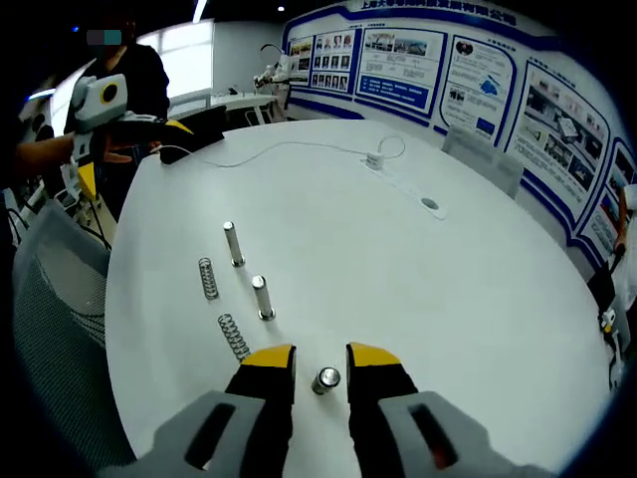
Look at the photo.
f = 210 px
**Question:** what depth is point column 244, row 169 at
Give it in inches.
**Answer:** Close to 16.4 inches.

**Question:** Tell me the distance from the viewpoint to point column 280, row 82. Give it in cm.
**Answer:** Roughly 186.3 centimeters.

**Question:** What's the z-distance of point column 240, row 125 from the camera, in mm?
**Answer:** I'd say 2010 millimeters.

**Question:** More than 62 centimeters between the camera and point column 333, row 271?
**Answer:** No.

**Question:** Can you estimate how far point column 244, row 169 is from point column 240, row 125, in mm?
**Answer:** Somewhere around 2157 millimeters.

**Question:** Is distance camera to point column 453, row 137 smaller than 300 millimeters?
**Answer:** No.

